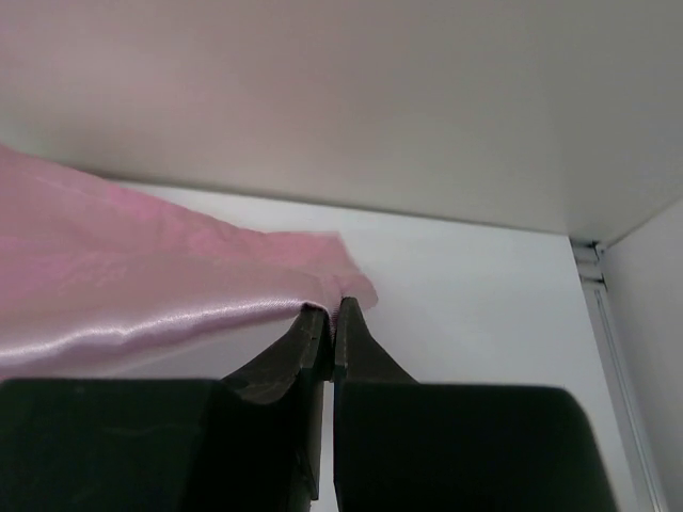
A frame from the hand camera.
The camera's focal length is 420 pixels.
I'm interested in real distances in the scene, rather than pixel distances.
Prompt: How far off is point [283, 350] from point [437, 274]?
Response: 46.5 centimetres

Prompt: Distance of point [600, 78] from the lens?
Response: 36.7 centimetres

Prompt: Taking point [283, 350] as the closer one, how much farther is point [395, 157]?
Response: 37.9 centimetres

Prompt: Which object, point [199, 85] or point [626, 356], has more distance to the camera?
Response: Point [626, 356]

